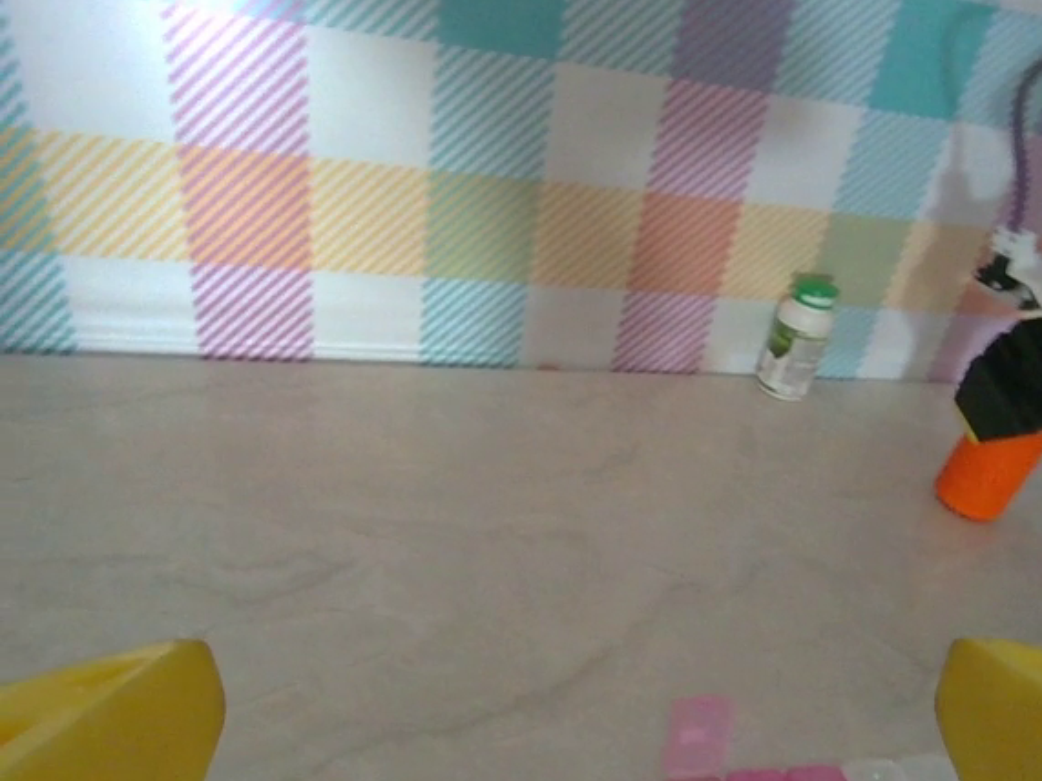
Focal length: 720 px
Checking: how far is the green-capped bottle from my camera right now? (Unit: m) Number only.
0.638
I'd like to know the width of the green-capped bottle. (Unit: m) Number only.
0.050
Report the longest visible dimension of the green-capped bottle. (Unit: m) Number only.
0.117
